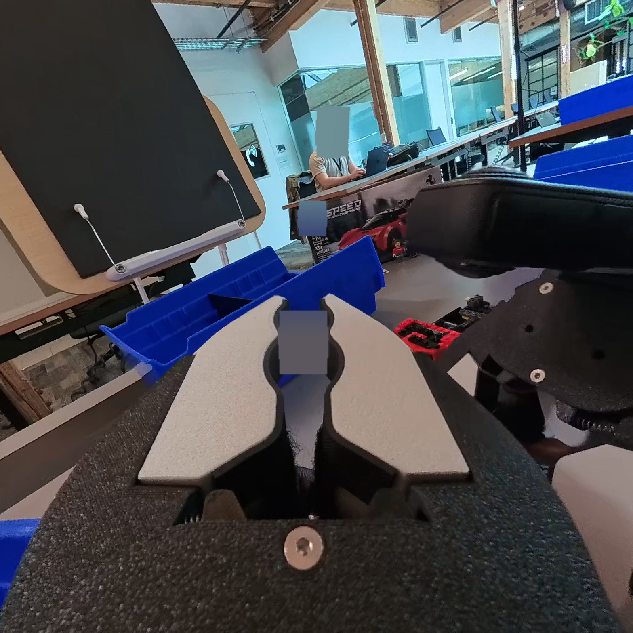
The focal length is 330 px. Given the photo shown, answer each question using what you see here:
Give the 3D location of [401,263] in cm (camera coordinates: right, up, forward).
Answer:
(15.9, 9.8, 61.6)

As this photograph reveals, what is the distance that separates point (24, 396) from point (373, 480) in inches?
107.59

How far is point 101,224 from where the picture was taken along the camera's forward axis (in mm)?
409

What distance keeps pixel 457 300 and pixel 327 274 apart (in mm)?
175

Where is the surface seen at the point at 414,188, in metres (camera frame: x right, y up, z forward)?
(0.178, 0.232, 0.604)

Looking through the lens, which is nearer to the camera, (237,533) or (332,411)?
(237,533)

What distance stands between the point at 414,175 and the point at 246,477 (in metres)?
0.63

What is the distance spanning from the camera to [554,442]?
0.16 meters

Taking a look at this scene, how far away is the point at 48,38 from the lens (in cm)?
40.7

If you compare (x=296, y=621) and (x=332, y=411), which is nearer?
(x=296, y=621)

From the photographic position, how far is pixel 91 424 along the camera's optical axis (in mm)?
395

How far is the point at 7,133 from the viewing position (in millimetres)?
367

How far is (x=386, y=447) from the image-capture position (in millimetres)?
69

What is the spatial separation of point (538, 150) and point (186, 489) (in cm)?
223.6

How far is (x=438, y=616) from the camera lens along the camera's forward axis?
0.141ft

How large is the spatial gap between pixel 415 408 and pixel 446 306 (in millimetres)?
356

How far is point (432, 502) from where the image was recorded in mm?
60

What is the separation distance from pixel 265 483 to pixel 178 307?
0.42 metres

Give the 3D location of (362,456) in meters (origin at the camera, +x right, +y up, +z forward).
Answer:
(0.009, -0.029, 0.067)

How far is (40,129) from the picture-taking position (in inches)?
15.19
